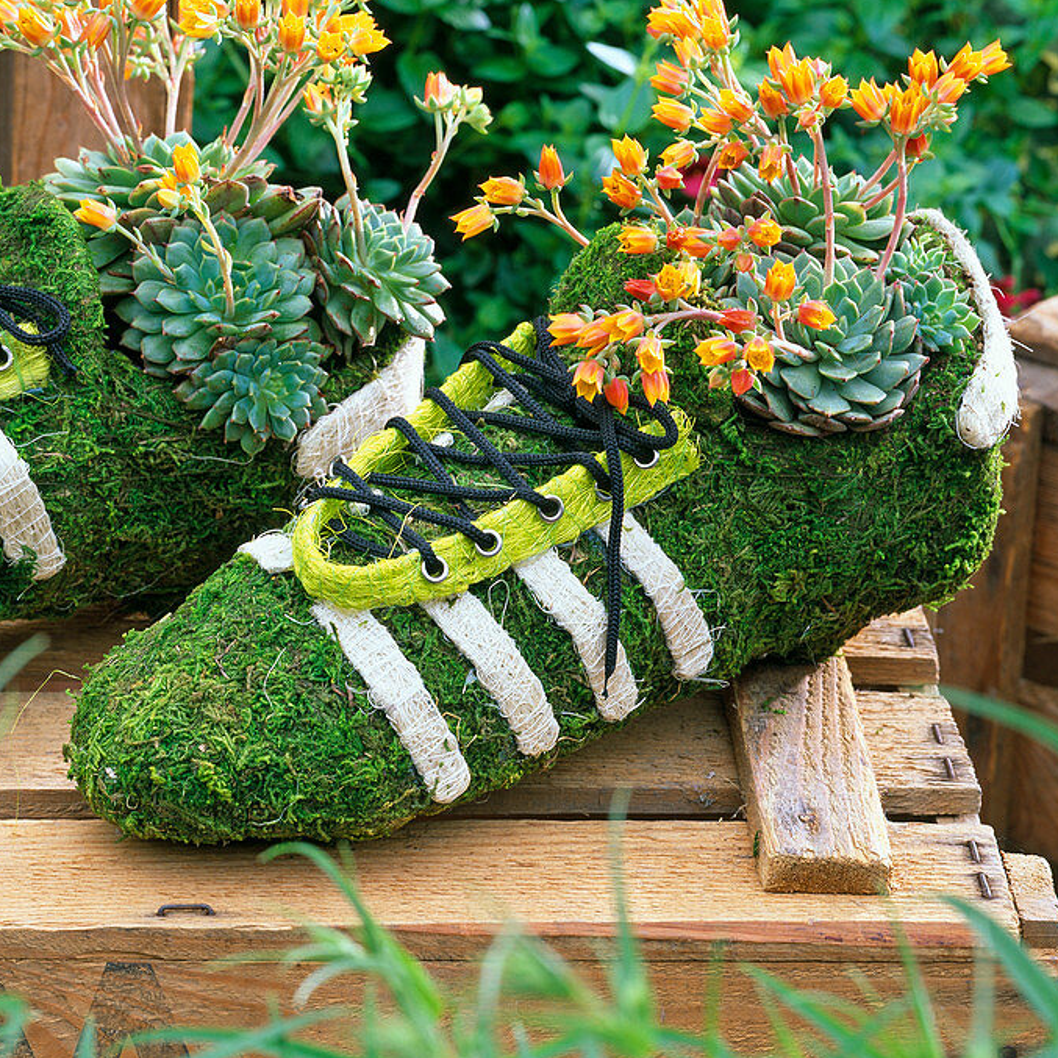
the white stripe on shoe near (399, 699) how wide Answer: Width-wise, the white stripe on shoe near (399, 699) comes in at 15mm.
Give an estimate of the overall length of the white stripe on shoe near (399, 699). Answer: Based on the photo, the length of the white stripe on shoe near (399, 699) is estimated at 71mm.
